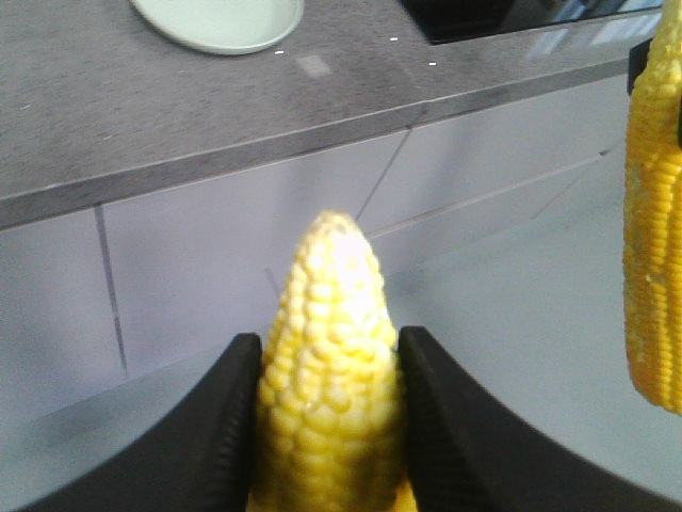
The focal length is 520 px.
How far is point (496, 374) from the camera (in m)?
1.431
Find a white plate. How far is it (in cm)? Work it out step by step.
Location: (226, 27)
Edges: (156, 27), (295, 27)
Size in the image = 295 - 156 = 139 px
Actual size ≈ 15.7 cm
Distance = focal length * actual size / size in the image = 520 * 15.7 / 139 = 58.7 cm
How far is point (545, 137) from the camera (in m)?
0.980
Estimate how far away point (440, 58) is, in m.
0.680
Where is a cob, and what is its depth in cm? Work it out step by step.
Location: (652, 251)
Edges: (652, 41), (652, 402)
Size in the image = 402 - 41 = 361 px
Actual size ≈ 15.7 cm
Distance = focal length * actual size / size in the image = 520 * 15.7 / 361 = 22.6 cm
